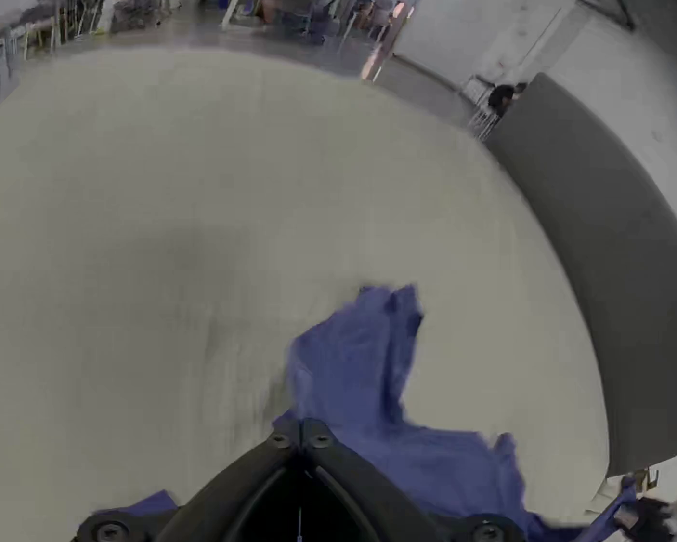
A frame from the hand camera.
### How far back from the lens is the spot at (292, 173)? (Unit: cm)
It's 41.6 cm away.

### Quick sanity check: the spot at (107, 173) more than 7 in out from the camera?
Yes.

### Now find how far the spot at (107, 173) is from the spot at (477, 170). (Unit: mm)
My estimate is 1042 mm.

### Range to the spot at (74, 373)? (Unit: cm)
About 15.8 cm from the camera.

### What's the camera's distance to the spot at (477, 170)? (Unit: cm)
About 88.2 cm from the camera.

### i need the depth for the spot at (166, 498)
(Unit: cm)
That's 14.4 cm.

